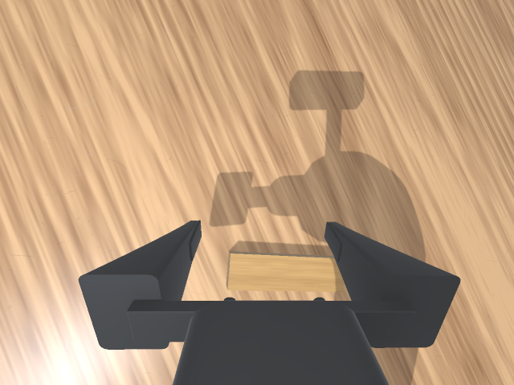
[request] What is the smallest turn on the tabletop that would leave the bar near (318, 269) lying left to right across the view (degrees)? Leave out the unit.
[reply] 4
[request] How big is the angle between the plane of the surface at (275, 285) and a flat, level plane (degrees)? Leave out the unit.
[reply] 0
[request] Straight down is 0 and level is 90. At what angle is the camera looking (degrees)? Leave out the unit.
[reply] 14
